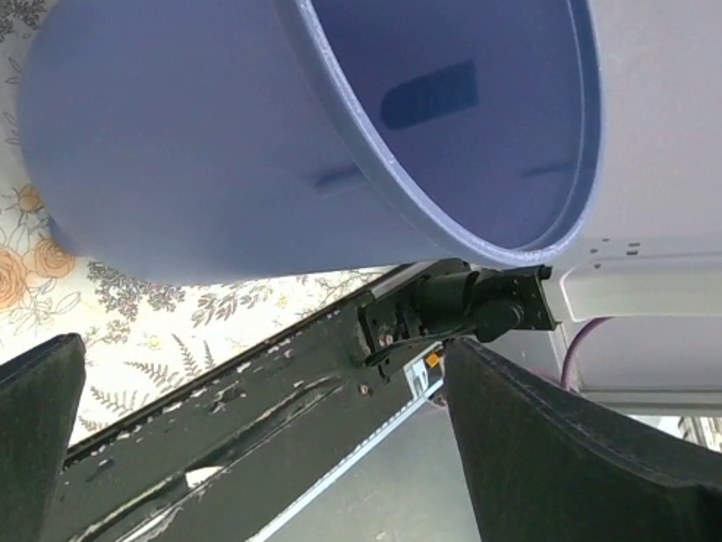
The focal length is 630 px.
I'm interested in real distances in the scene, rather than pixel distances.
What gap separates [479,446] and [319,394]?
1.384ft

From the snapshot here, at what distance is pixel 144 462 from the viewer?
1.341 ft

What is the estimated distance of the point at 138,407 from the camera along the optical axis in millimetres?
410

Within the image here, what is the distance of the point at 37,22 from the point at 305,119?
0.296 meters

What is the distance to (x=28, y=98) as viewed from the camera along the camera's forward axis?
328mm

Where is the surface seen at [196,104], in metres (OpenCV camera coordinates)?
(-0.062, -0.062, 0.229)

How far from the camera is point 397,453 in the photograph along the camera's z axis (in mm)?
607

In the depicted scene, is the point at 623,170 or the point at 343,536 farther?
the point at 623,170

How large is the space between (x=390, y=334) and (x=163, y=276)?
0.984ft

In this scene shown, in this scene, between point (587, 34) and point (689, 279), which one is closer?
point (587, 34)

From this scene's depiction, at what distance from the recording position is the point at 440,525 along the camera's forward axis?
0.644 meters

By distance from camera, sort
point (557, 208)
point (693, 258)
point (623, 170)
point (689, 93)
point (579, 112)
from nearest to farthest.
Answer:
point (557, 208) < point (579, 112) < point (693, 258) < point (689, 93) < point (623, 170)

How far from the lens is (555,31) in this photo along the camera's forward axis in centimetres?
36.1

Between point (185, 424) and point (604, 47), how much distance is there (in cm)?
66.0

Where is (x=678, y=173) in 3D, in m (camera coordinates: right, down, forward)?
(0.371, -0.115, 0.797)

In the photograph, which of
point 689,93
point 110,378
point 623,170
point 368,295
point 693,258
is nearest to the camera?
point 110,378

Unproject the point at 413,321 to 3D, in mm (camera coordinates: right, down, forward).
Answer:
(49, 50, 634)

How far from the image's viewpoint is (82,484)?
37.4 cm

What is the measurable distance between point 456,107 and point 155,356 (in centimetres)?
25.8

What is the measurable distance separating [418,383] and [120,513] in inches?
13.21

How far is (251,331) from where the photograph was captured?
0.495 metres

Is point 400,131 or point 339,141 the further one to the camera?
point 400,131

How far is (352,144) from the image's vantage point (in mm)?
190
